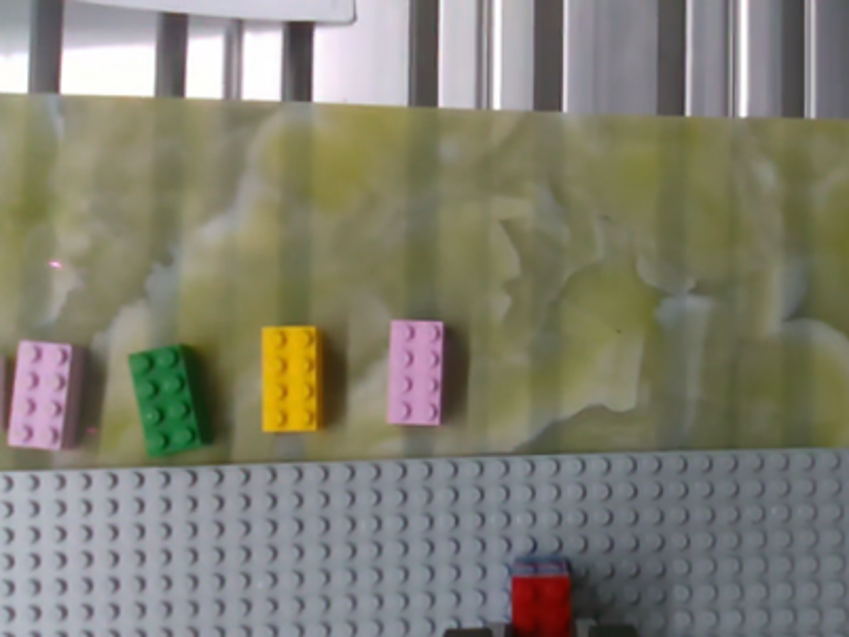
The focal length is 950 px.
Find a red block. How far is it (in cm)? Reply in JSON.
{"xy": [545, 612], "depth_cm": 22.4}
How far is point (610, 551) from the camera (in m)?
0.29
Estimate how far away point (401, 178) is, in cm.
30.1
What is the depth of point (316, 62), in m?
0.30
